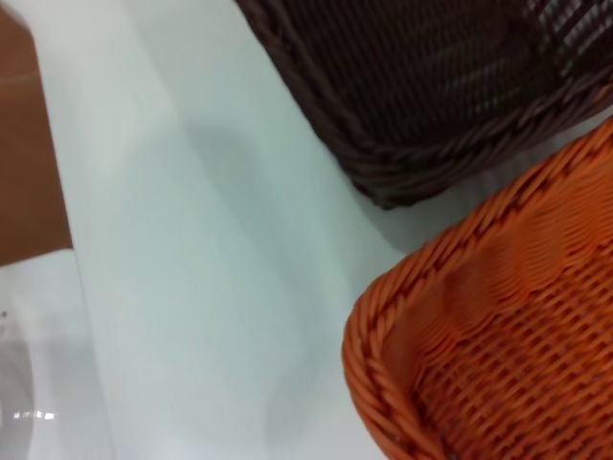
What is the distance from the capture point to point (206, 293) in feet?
0.979

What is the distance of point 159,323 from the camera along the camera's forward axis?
0.960 ft

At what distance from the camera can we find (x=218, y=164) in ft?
1.060

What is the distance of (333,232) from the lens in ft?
1.024

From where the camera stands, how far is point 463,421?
0.911 ft

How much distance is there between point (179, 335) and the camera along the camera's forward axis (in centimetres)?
29.1

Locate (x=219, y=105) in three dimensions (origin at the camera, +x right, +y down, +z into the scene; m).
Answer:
(-0.054, -0.073, 0.336)

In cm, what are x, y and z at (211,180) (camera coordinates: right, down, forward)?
(-5.6, -2.8, 32.0)

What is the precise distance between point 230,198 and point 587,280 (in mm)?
192

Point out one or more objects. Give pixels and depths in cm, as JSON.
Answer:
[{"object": "brown basket", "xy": [421, 96], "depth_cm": 34.1}]

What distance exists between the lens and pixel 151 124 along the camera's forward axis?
1.084ft

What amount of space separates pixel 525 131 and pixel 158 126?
200 millimetres

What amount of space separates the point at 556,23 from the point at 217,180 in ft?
0.713

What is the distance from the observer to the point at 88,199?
12.34 inches

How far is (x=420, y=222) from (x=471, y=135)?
99 millimetres
